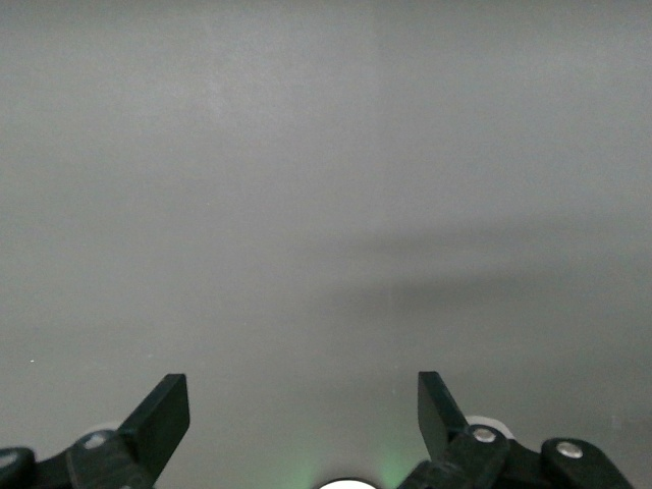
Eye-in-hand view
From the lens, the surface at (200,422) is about 0.635 m away.
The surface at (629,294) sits 0.580 m from the camera.
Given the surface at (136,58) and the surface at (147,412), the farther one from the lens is the surface at (136,58).
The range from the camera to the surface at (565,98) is 0.515 m.
